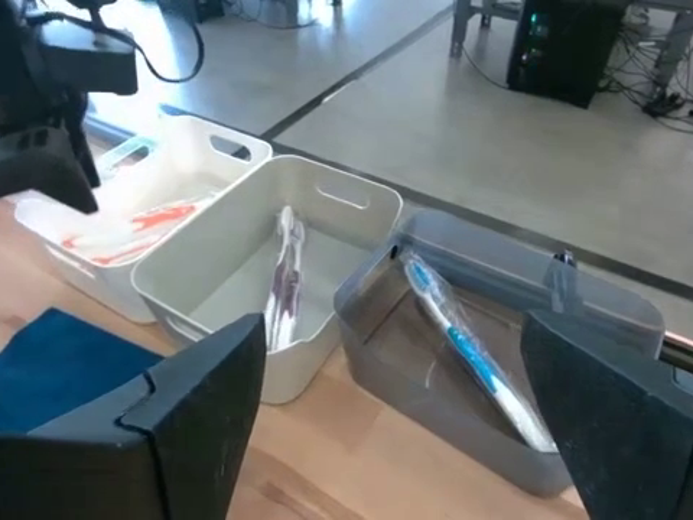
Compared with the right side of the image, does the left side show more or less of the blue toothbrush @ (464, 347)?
Less.
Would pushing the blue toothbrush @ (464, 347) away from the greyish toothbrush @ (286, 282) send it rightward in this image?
Yes.
